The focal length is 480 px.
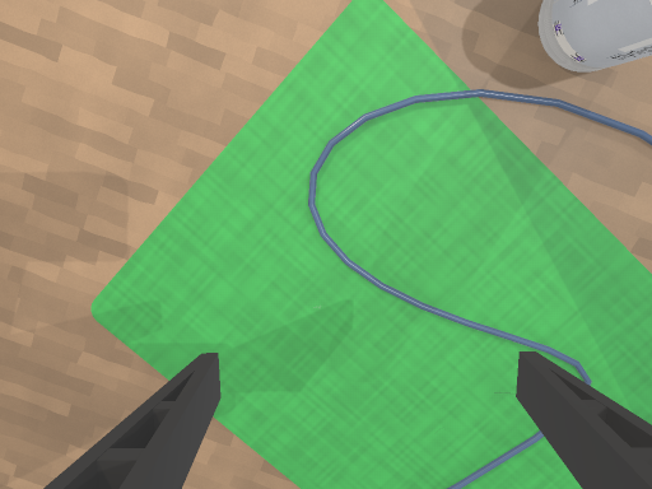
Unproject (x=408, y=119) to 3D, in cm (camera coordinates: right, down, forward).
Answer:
(4.1, -6.2, 23.7)

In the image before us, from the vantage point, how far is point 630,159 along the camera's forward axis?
23.9 centimetres

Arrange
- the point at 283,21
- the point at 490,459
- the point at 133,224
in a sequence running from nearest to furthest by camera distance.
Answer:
the point at 283,21
the point at 133,224
the point at 490,459

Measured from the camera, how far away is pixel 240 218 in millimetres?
249

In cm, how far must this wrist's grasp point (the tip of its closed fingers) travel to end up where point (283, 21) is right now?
17.6

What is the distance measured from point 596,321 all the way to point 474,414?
0.08m

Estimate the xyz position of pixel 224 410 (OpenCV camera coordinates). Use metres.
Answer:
(-0.058, 0.095, 0.273)

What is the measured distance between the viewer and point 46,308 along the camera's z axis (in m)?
0.26

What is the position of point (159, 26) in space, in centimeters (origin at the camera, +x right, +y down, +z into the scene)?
(-8.1, -10.6, 23.2)

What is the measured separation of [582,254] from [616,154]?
52 millimetres

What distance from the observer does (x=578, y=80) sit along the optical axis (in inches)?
9.13

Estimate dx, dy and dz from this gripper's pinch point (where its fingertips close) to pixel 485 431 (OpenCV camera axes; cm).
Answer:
(7.9, 6.9, 13.5)

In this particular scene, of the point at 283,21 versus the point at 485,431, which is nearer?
the point at 283,21

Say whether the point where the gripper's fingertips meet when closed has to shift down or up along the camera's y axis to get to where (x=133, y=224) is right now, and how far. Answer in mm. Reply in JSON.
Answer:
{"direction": "up", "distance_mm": 48}

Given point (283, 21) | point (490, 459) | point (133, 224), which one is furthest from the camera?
point (490, 459)

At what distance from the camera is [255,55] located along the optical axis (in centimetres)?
23.3

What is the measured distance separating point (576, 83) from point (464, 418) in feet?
0.61

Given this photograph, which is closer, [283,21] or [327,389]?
[283,21]

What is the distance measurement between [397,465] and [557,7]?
0.816 feet

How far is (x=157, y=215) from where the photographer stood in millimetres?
251

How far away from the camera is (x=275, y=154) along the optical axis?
242mm

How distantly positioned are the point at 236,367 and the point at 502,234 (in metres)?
0.16

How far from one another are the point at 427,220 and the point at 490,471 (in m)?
0.15

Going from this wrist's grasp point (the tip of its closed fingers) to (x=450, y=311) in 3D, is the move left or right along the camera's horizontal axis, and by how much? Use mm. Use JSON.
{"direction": "right", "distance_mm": 55}

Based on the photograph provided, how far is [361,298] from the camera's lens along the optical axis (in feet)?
0.84

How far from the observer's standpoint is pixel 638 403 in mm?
265
